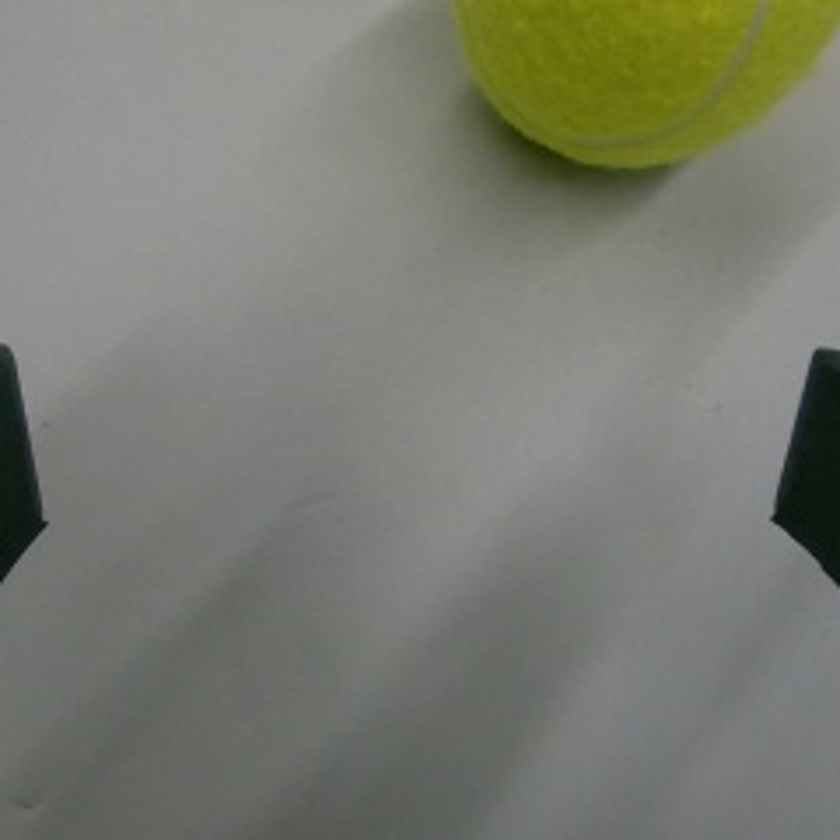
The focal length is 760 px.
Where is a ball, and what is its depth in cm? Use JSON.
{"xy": [624, 78], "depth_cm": 12.0}
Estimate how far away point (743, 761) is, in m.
0.119
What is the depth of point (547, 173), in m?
0.156
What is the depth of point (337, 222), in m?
0.150
